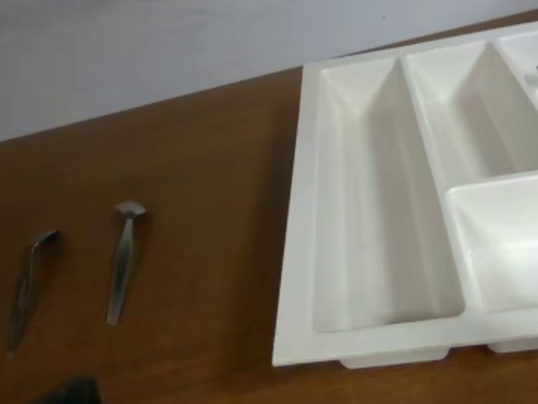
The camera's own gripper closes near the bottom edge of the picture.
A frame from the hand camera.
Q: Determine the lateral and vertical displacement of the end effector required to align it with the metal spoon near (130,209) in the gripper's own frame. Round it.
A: 17 cm to the left, 10 cm down
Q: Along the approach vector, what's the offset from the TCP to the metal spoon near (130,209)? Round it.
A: approx. 30 cm
